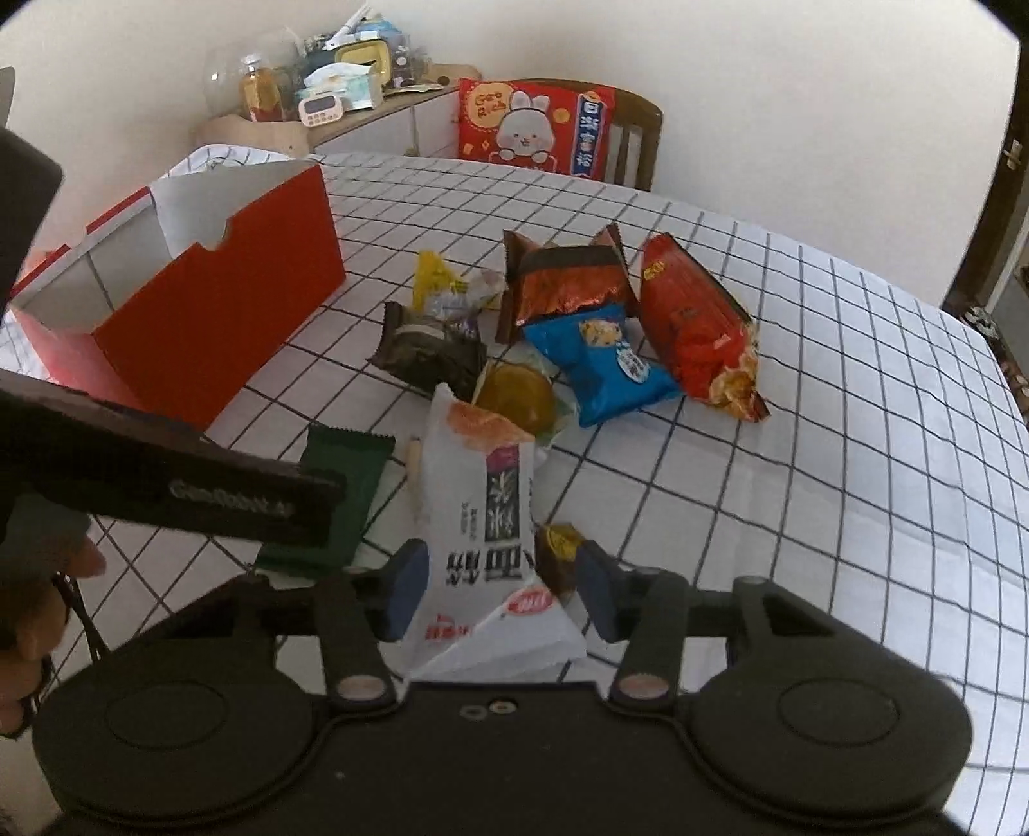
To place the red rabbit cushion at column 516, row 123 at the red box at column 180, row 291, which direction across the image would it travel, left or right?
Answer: left
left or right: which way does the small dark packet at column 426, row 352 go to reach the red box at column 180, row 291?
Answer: left
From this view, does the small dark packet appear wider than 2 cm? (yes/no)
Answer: yes
